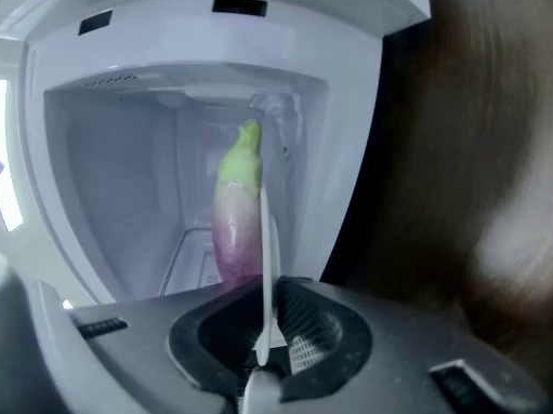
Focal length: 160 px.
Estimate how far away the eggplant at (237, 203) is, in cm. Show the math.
True span ≈ 3.3 cm
Endpoints: (214, 203), (260, 203)
Apparent span = 260 - 214 = 46 px
Distance = focal length × true span / apparent span = 160 × 3.3 / 46 = 11.5 cm
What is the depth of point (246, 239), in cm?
11.5
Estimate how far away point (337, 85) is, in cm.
7.1
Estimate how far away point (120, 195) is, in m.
0.142
